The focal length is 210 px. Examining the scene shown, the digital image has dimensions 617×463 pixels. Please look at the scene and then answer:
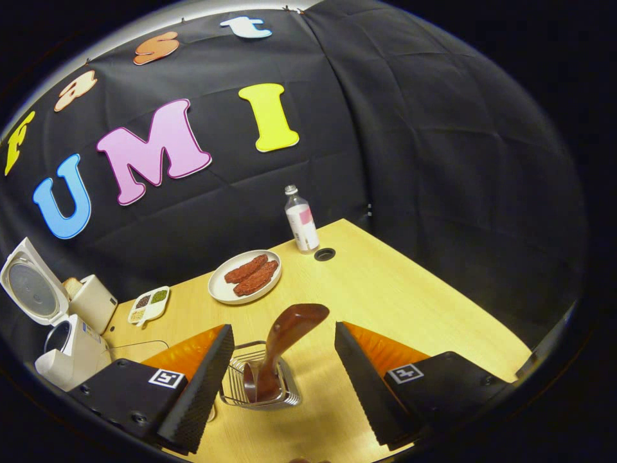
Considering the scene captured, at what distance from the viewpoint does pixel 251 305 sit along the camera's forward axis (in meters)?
0.401

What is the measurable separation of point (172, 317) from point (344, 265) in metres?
0.454

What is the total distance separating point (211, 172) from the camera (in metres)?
0.587

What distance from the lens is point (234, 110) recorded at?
0.561 meters

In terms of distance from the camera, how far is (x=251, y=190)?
66.4 cm

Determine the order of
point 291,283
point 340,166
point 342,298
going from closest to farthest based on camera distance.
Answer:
point 342,298, point 291,283, point 340,166

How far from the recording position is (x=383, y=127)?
26.69 inches

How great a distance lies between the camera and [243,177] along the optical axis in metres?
0.640

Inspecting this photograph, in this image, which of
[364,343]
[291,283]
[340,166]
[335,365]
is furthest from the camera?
[340,166]

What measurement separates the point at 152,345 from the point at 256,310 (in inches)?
11.38

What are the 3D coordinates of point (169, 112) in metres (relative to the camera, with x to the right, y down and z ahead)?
(-0.437, -0.458, 0.456)

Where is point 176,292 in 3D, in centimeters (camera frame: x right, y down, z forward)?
(-39.1, 21.0, 50.0)

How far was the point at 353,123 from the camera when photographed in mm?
776

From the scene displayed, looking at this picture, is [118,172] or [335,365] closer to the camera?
[335,365]

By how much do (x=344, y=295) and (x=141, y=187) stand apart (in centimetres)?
68.7

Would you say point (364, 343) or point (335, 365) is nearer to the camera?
point (364, 343)

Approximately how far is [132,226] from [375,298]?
2.477 ft

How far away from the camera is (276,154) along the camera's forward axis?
670mm

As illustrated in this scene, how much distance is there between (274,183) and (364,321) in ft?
1.873

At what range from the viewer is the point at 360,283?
1.287 feet

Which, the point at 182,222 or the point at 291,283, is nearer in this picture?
the point at 291,283

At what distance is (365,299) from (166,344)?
0.437 meters

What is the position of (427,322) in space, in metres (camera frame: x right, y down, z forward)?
(0.194, 0.157, 0.255)
